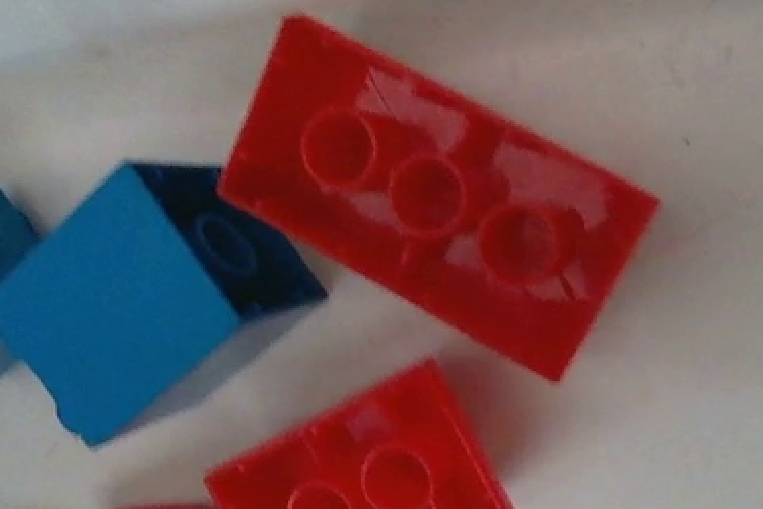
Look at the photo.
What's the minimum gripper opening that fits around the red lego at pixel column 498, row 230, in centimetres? About 3.1 centimetres across.
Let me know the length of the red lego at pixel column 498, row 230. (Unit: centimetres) About 6.2 centimetres, I think.
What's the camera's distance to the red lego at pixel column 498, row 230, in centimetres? Close to 12.0 centimetres.
